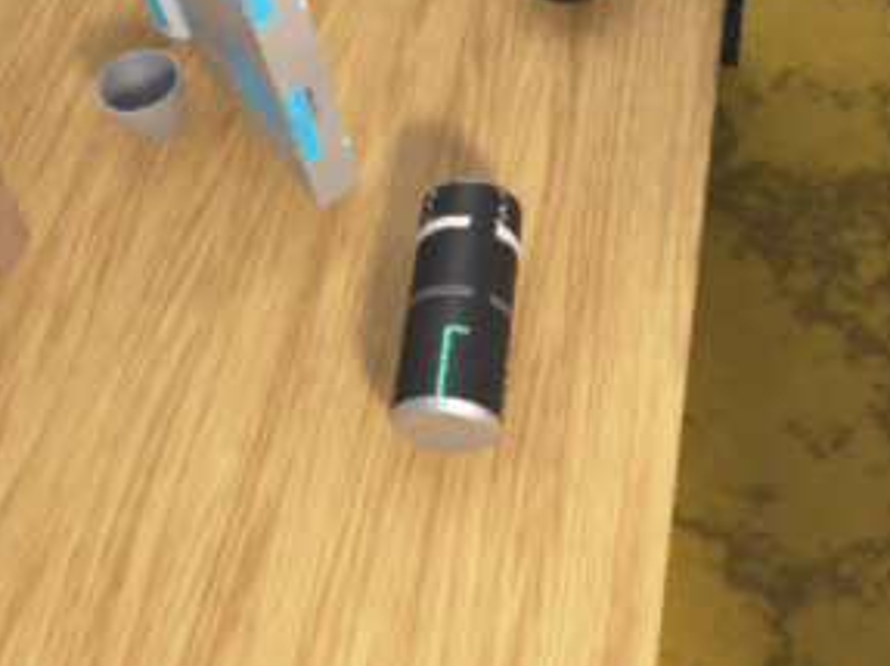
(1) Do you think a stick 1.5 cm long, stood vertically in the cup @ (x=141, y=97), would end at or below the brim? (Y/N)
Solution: Y
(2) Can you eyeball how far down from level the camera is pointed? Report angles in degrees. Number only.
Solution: 58
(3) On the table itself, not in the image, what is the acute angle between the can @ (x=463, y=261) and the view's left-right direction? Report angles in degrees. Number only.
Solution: 83
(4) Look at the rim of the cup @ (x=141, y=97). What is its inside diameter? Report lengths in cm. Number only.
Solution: 4.8
